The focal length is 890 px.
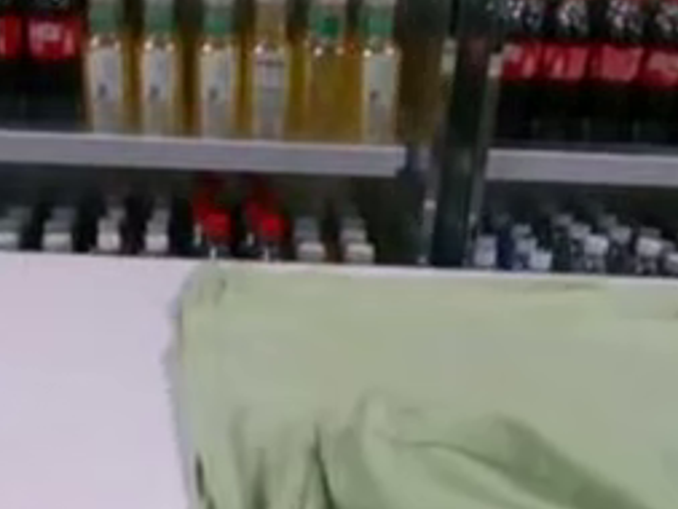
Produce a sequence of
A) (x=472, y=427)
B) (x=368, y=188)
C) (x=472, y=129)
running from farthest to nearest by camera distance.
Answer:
1. (x=368, y=188)
2. (x=472, y=129)
3. (x=472, y=427)

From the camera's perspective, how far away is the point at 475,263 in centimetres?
122.0

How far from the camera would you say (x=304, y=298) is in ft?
1.528

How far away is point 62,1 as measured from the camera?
1150mm

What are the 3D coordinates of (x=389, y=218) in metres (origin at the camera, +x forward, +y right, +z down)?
(1.299, 0.070, -0.049)

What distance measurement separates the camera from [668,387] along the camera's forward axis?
41.2 cm

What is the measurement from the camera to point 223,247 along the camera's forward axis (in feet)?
4.109

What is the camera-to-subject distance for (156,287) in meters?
0.469

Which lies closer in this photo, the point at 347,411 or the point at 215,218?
the point at 347,411

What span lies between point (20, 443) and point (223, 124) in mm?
931

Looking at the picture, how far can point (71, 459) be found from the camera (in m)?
0.309

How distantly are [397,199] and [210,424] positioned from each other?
0.959 meters

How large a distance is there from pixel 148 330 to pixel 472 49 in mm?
811

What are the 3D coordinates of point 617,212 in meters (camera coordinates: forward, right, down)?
(1.556, 0.467, -0.065)

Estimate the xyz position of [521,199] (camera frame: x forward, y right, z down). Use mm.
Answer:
(1512, 297, -86)

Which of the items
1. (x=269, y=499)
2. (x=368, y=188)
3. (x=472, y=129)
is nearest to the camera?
(x=269, y=499)

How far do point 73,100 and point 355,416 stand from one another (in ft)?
3.149

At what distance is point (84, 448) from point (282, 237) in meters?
1.015

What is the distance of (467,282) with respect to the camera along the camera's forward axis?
0.513 meters

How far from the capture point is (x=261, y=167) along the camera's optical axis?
1213mm

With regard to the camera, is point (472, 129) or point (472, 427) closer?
point (472, 427)

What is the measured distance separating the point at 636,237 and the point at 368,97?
0.530 metres
